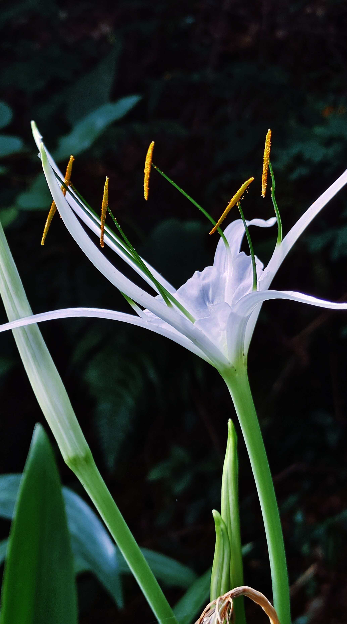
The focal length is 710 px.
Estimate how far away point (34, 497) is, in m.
0.240
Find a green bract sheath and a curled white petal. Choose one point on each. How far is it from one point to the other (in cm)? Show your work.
Green bract sheath: pixel (220, 559), depth ≈ 24.0 cm
Curled white petal: pixel (120, 278), depth ≈ 23.5 cm
Difference in the image plane ≈ 10.0 cm
Depth difference = 24.0 − 23.5 = 0.5 cm
Distance = √(difference in the image plane² + depth difference²) = √(10.0² + 0.5²) = 10.0 cm
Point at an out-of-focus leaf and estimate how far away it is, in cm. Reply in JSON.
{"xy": [93, 545], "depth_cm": 33.2}
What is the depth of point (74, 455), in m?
0.235
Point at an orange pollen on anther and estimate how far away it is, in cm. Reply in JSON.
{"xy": [53, 203], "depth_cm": 25.0}
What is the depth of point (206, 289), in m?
0.257
